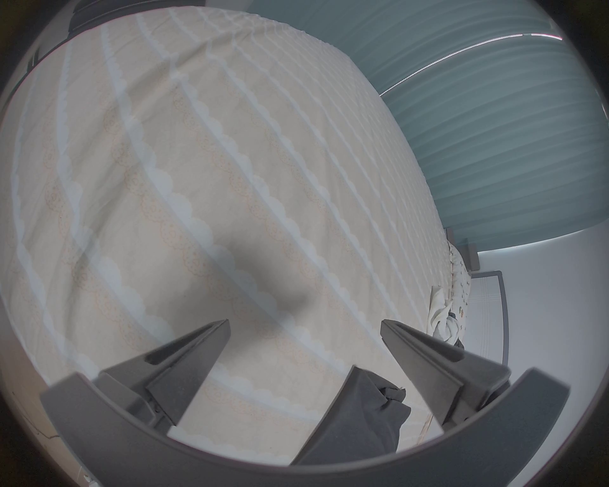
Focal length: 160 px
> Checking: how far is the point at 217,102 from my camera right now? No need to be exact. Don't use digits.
fourteen centimetres
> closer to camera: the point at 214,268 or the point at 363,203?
the point at 214,268
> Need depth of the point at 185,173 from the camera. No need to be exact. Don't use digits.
twelve centimetres
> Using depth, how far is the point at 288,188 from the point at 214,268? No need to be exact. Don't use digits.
twelve centimetres
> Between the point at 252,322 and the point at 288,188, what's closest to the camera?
the point at 252,322
